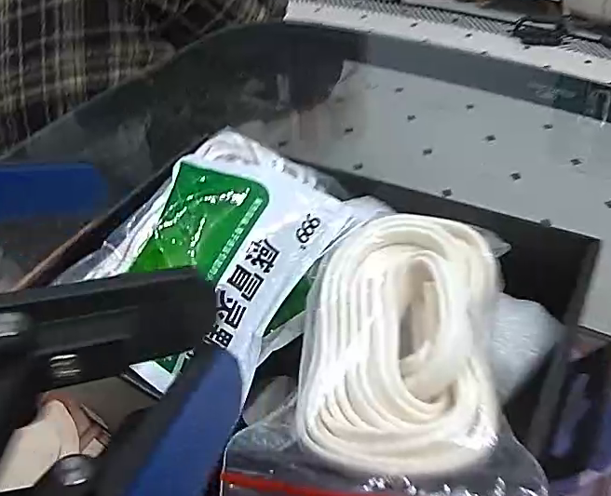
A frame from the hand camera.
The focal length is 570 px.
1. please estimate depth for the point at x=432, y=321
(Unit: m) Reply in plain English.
In camera coordinates, the point at x=432, y=321 has a depth of 0.148m.
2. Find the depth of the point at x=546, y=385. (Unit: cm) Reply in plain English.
The range from the camera to the point at x=546, y=385 is 14.8cm.
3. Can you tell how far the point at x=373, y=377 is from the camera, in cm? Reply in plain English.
The camera sees the point at x=373, y=377 at a depth of 14.1cm.
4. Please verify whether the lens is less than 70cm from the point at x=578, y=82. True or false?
true
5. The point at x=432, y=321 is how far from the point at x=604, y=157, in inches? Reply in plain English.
Measured in 3D, the distance from the point at x=604, y=157 to the point at x=432, y=321 is 11.5in.
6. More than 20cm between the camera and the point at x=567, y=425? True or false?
false
